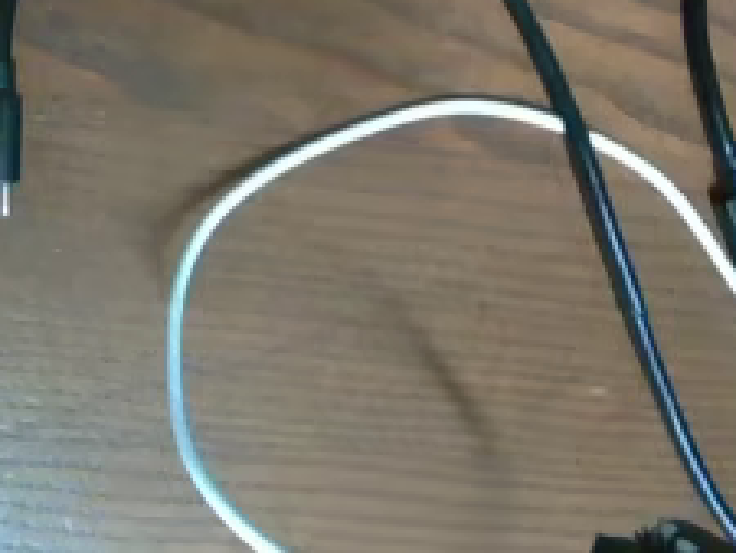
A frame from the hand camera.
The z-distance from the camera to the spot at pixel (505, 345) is 0.27 m.
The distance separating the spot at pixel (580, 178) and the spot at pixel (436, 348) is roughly 0.06 m.
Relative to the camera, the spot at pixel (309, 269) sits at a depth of 0.25 m.
